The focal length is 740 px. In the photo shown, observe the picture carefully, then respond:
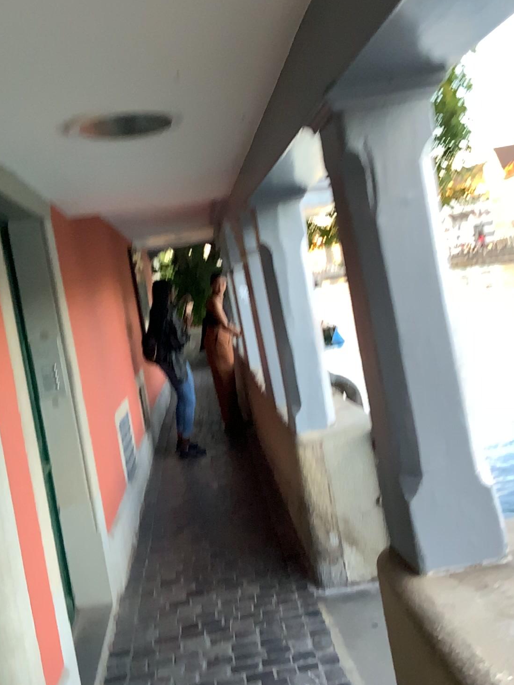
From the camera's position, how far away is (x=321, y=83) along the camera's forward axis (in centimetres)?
164

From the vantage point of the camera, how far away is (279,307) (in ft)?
11.7

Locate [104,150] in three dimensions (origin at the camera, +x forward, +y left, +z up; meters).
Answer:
(2.80, 0.58, 0.73)

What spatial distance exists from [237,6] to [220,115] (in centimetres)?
91

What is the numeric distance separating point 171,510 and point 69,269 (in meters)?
1.86

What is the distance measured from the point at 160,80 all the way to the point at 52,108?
337 millimetres

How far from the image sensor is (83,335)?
13.8 ft

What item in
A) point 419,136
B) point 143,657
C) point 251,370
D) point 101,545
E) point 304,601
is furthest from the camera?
point 251,370

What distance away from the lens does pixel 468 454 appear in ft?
5.72

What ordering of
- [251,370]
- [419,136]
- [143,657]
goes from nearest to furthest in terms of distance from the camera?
[419,136] < [143,657] < [251,370]

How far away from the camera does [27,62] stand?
69.0 inches

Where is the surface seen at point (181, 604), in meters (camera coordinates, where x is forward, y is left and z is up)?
(3.57, 0.36, -1.25)

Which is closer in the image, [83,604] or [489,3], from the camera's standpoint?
[489,3]

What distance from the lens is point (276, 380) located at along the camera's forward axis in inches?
168

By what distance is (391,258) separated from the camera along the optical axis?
1.71 metres

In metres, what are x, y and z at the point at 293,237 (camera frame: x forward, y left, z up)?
(3.43, -0.17, 0.49)

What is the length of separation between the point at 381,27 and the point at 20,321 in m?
1.81

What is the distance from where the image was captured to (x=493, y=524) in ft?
5.80

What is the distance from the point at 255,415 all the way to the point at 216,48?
9.80ft

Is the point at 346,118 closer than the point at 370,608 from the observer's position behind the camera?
Yes

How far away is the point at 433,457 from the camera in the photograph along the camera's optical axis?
1.73 meters

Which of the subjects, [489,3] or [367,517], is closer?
[489,3]

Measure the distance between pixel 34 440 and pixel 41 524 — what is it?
10.7 inches
